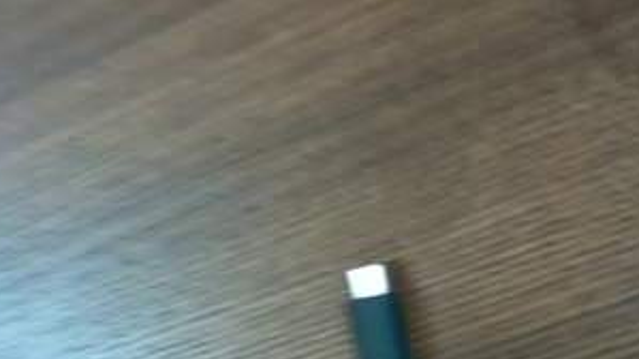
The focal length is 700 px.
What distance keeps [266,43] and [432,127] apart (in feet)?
0.14

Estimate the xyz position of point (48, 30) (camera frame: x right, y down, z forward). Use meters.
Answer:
(-0.069, -0.038, 0.182)

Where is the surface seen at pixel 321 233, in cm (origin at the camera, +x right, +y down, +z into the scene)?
(0.1, 1.3, 15.6)

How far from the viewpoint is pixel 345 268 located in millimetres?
154

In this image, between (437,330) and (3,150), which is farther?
(3,150)

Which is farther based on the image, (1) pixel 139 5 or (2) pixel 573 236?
(1) pixel 139 5

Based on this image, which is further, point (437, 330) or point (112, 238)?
point (112, 238)

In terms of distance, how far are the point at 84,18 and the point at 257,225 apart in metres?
0.07

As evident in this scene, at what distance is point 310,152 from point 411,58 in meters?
0.03

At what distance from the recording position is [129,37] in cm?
17.6

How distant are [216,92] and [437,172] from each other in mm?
56

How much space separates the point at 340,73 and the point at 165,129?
4.5 centimetres

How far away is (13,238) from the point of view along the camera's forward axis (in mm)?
177

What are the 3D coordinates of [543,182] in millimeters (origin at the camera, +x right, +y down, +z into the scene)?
(47, 1, 145)

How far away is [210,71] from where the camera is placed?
0.17m

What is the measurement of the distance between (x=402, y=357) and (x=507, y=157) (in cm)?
4.8

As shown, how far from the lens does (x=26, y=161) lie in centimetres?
17.9

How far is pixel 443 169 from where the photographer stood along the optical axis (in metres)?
0.15

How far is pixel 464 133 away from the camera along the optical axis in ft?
0.50

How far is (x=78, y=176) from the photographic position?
17.5cm

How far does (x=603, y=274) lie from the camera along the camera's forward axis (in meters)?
0.14
